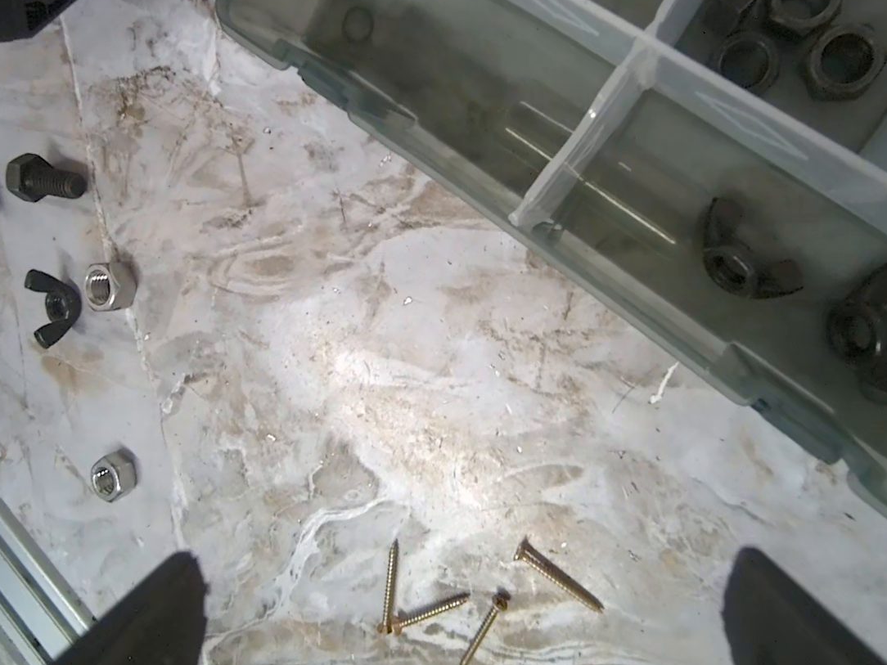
(1) If the black screw @ x=33, y=179 and the black nut @ x=846, y=56 were packed in a box in reverse order from how the photo shows them, which side would the black screw @ x=33, y=179 be on, left or right?
[A] left
[B] right
Solution: B
(2) On a round trip from its current spot to the black screw @ x=33, y=179 and back, does the gripper's outbound leg head left in the camera view?
[A] yes
[B] no
Solution: A
(3) Suppose the black nut @ x=846, y=56 slid a tiny bit left within the picture. Would its on-screen distance from the tiny brass wood screw @ x=529, y=554 grow?
[A] no
[B] yes
Solution: A
(4) First claim: the black screw @ x=33, y=179 is not nearer the camera than the black nut @ x=846, y=56. Second claim: the black nut @ x=846, y=56 is not nearer the camera than the black screw @ x=33, y=179. Which is mistaken, the first claim or the second claim?
[A] the first claim
[B] the second claim
Solution: B
